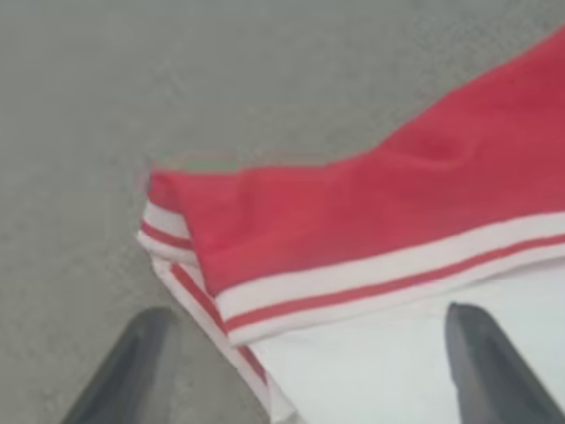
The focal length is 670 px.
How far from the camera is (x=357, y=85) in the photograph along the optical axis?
26.1 centimetres

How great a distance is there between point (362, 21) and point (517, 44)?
0.207 feet

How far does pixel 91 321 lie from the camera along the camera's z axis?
0.220 m

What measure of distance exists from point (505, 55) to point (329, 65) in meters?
0.068

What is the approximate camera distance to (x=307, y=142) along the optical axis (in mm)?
248

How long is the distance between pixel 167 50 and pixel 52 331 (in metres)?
0.130

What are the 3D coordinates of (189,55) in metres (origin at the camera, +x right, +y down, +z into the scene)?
(-0.037, -0.063, 0.286)

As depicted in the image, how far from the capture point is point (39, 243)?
0.791 feet

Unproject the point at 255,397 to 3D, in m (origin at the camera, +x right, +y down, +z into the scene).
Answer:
(-0.008, 0.056, 0.199)

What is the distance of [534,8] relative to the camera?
10.68 inches

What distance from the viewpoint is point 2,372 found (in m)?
0.215

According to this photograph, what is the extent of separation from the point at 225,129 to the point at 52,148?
0.068m

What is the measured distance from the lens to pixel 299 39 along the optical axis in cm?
28.1

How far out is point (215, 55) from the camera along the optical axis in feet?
0.930

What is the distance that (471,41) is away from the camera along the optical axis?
26.5 centimetres

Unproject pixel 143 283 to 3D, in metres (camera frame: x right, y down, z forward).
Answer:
(-0.046, 0.024, 0.225)
